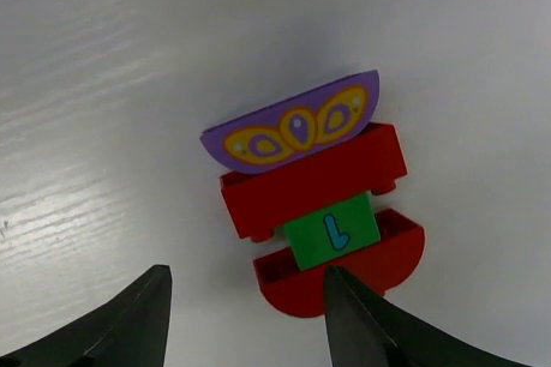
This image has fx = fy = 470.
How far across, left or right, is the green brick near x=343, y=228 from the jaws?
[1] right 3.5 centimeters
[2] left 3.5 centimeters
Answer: [1] right 3.5 centimeters
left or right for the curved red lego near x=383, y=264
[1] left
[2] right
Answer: [2] right
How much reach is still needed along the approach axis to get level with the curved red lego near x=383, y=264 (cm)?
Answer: 1.7 centimeters
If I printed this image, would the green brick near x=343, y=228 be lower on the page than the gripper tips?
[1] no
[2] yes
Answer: [1] no
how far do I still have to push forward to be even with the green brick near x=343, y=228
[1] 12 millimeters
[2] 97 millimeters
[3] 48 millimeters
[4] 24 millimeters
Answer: [4] 24 millimeters
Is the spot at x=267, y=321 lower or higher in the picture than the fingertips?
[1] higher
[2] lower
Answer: [2] lower
